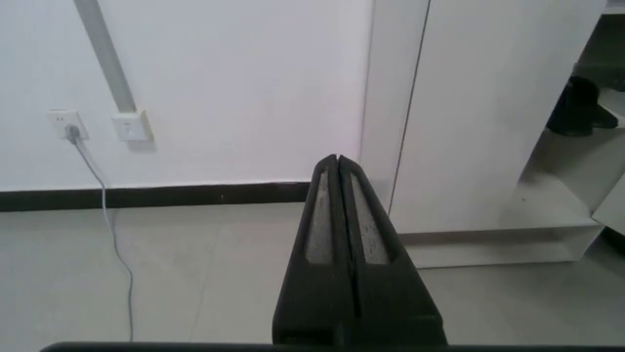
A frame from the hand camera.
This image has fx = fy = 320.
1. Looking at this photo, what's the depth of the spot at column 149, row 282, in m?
0.812 meters.
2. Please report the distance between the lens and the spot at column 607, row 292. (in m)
Estimated at 0.805 meters.
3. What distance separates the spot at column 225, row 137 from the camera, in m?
Roughly 0.879 meters.
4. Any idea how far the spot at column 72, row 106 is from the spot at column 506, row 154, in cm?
approx 102.4 centimeters
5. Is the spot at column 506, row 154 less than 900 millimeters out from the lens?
Yes.
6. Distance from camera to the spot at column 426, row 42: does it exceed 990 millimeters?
No.
